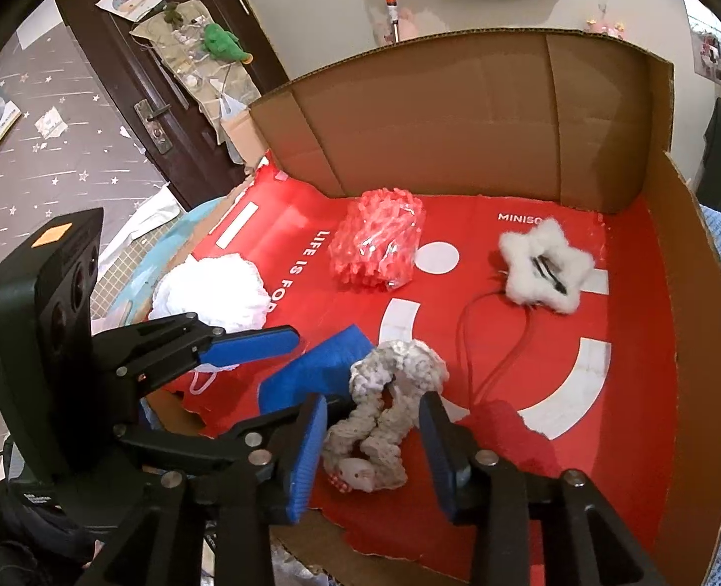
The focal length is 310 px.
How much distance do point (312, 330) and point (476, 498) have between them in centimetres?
15.6

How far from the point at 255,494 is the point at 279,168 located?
32.1 cm

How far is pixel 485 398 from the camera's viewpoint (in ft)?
0.438

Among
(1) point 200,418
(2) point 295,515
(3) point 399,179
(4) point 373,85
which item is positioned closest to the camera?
(2) point 295,515

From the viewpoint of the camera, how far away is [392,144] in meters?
0.235

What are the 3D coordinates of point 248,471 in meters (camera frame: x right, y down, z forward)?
(-0.031, 0.047, 0.068)

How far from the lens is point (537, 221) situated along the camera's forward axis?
19.5 centimetres

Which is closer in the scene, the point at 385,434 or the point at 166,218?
the point at 385,434

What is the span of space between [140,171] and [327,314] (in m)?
1.089

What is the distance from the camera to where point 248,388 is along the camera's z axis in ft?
0.626

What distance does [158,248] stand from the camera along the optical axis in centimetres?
52.6

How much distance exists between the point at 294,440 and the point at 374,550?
0.066 meters

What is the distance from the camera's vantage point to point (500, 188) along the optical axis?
216 mm

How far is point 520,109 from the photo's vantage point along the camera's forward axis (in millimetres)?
157

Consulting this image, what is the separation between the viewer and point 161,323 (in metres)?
0.155

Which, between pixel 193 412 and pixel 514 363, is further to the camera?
pixel 193 412

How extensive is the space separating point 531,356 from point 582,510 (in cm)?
10.0

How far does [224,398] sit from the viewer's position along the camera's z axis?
191mm

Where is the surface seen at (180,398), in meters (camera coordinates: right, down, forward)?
(-0.142, 0.078, 0.198)

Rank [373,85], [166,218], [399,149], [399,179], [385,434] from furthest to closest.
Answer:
[166,218] → [399,179] → [399,149] → [373,85] → [385,434]

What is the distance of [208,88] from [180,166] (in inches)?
13.78

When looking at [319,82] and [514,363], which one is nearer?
[514,363]

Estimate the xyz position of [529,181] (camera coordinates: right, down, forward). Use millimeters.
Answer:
(126, -88, 196)
